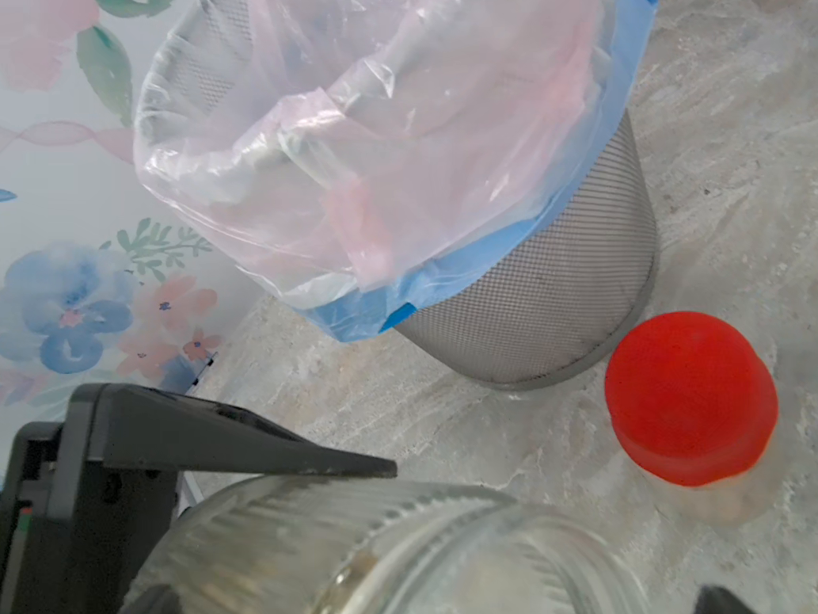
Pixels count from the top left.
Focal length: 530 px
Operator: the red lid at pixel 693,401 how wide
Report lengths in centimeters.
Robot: approx. 6.9 centimeters
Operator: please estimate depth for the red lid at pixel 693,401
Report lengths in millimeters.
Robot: approx. 231 millimeters
